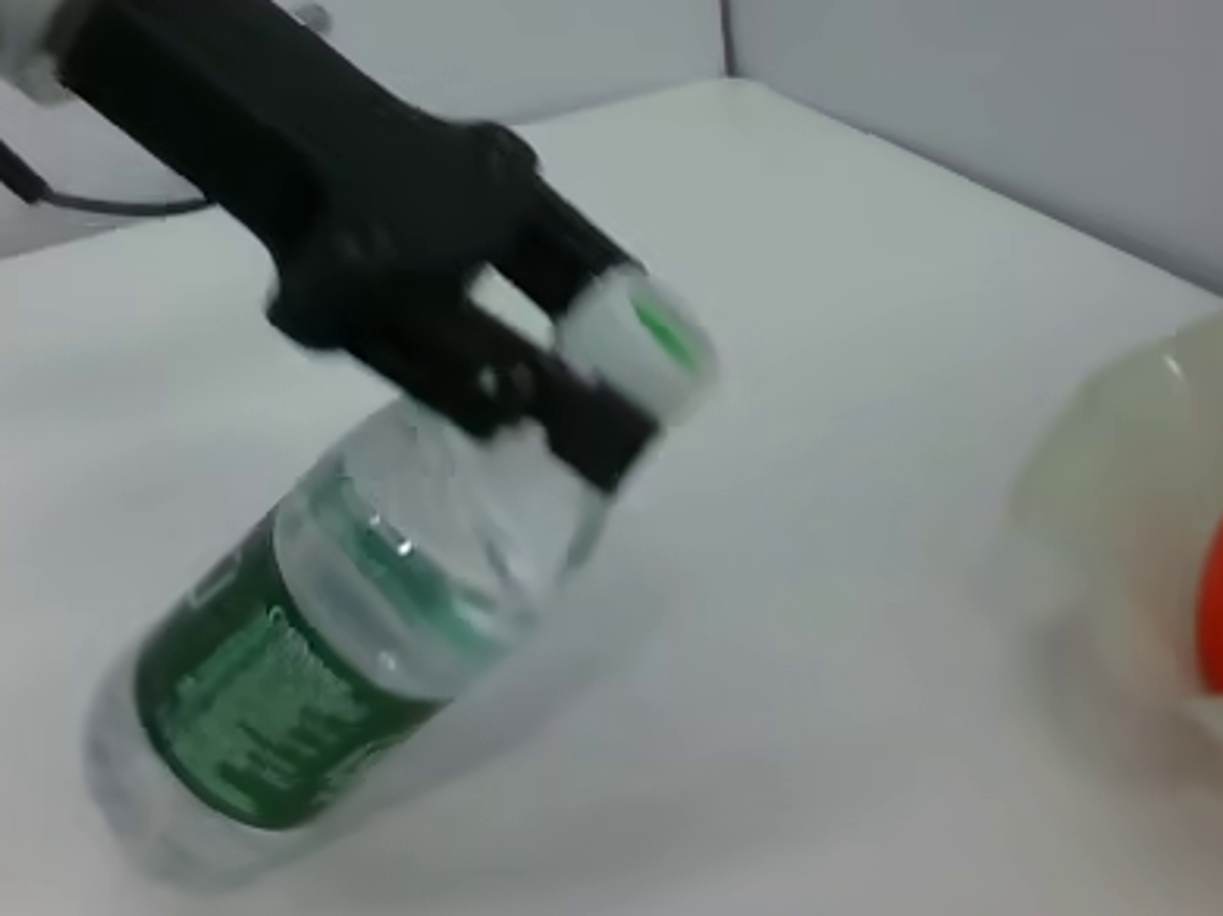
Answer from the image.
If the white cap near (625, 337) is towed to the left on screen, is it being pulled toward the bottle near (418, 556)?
yes
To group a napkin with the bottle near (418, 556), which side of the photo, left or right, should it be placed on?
left
